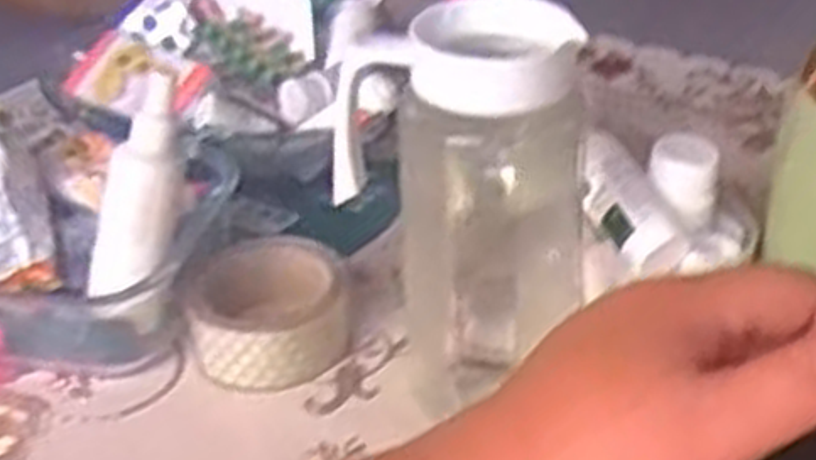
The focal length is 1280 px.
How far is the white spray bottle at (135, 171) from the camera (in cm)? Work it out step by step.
Edges: (164, 72), (124, 292)
True span ≈ 11.6 cm
Span in the image = √((164 - 124)² + (292 - 72)²) = 224 px
Depth = focal length · true span / span in the image = 1280 · 11.6 / 224 = 66.3 cm
